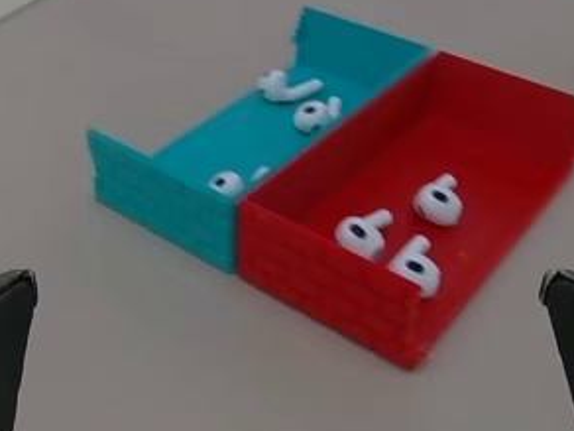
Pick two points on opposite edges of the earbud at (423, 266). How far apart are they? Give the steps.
True size ≈ 1.7 cm
Edge pixels: (401, 248), (439, 279)
Size in pixels = √((439 - 401)² + (279 - 248)²) = 49 px
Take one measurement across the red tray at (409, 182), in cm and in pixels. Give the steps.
True size ≈ 7.9 cm
Edge pixels: (341, 128), (502, 257)
Size in pixels = √((502 - 341)² + (257 - 128)²) = 206 px
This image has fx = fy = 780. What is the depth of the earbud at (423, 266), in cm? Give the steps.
Depth = focal length · true size / size in pixels = 780 · 1.7 / 49 = 27.1 cm
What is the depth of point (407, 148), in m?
0.338
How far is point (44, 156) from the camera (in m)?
0.335
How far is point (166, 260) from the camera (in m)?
0.283
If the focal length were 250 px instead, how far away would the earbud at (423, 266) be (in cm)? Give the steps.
Depth = focal length · true size / size in pixels = 250 · 1.7 / 49 = 8.7 cm
